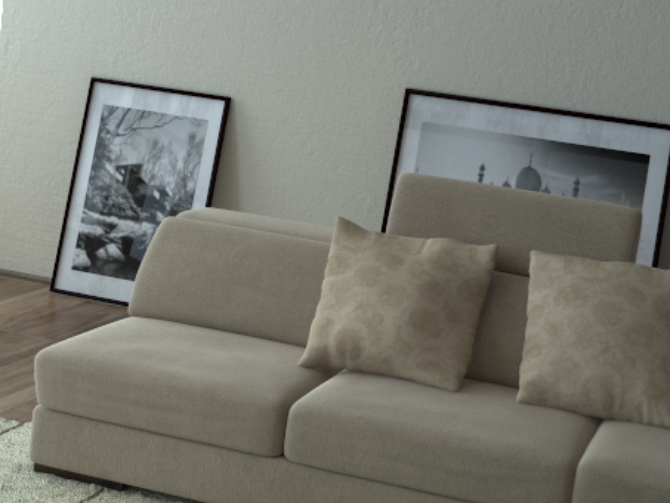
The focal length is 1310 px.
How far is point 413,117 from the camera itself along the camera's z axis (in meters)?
5.62

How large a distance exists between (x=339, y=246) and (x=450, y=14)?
1844mm

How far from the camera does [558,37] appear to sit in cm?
539

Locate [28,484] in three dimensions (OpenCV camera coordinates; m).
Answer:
(-0.85, 0.64, 3.82)

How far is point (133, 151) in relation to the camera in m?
6.06

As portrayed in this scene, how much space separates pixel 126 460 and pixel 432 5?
261 cm

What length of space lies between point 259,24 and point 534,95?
1.29 m

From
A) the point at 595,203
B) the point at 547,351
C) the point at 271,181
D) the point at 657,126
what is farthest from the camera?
the point at 271,181

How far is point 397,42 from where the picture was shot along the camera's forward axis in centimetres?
564

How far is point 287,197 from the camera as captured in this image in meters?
5.91

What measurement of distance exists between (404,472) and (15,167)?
137 inches

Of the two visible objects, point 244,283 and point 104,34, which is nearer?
point 244,283

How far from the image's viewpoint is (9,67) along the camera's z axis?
630 cm

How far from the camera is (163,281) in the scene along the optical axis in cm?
429

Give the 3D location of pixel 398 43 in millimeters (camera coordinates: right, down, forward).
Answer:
(274, -900, 5633)

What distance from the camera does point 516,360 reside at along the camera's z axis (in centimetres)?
390

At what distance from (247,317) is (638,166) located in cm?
197

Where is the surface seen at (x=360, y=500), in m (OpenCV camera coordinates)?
(0.07, 0.66, 3.56)

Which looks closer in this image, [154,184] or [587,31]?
[587,31]

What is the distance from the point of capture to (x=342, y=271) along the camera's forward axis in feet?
13.1

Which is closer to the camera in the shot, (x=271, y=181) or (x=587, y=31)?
(x=587, y=31)

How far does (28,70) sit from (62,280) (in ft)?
3.31

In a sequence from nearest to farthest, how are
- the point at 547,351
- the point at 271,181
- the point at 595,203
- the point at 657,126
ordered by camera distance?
1. the point at 547,351
2. the point at 595,203
3. the point at 657,126
4. the point at 271,181
